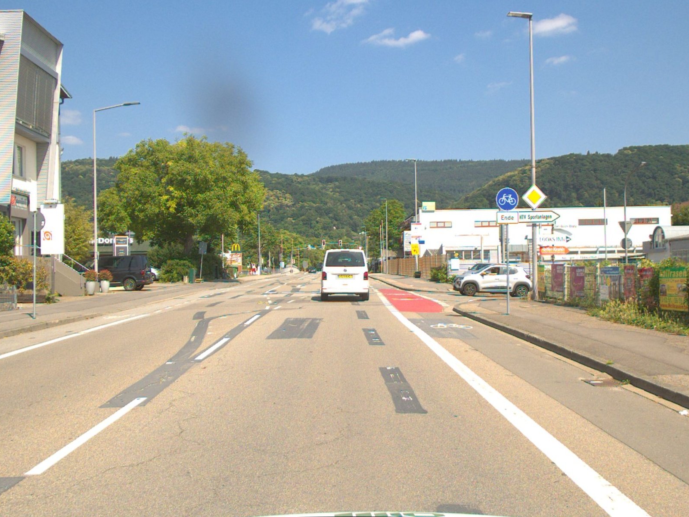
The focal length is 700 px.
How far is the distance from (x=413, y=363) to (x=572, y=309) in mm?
9579

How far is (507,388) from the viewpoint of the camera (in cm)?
861

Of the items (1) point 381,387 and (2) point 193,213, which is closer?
(1) point 381,387

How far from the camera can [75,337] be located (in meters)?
16.3

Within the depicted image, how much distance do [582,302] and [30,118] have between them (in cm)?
2835

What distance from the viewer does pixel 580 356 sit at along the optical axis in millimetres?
10959

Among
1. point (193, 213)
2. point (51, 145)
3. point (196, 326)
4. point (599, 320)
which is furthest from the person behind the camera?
point (193, 213)

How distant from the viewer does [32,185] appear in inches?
1461

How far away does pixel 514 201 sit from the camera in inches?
736

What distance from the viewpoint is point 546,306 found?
20.5 metres

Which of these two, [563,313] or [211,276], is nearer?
[563,313]

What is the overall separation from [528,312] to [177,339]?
9.57 meters

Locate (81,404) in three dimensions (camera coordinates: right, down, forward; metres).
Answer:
(-2.96, 1.57, 7.86)

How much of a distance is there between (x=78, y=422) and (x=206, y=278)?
5369 centimetres

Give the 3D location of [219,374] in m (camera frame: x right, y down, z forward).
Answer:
(-1.74, 1.55, 9.74)

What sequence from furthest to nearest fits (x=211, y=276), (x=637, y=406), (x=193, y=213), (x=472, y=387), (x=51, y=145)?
(x=211, y=276)
(x=193, y=213)
(x=51, y=145)
(x=472, y=387)
(x=637, y=406)

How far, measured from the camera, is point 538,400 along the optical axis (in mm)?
7918

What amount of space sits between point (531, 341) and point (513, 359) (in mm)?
2599

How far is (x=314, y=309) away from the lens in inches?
907

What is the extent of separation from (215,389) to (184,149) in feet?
159

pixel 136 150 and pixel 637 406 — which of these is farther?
pixel 136 150

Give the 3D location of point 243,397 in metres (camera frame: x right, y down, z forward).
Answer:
(-1.15, 1.52, 8.00)

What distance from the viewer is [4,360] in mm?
12664
